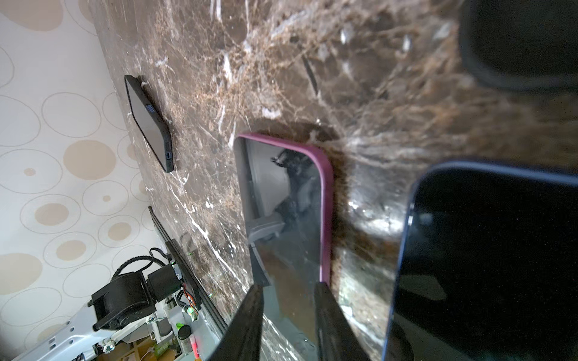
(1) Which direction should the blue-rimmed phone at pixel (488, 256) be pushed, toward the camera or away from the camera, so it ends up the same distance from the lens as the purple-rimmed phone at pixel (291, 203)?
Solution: Away from the camera
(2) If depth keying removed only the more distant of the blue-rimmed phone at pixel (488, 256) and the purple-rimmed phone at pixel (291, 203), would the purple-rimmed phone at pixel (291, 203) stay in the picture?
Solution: No
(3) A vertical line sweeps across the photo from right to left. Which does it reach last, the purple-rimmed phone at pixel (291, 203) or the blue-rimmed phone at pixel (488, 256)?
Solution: The purple-rimmed phone
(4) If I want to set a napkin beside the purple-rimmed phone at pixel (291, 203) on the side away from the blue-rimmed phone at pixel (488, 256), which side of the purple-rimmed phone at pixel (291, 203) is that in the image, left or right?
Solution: Left
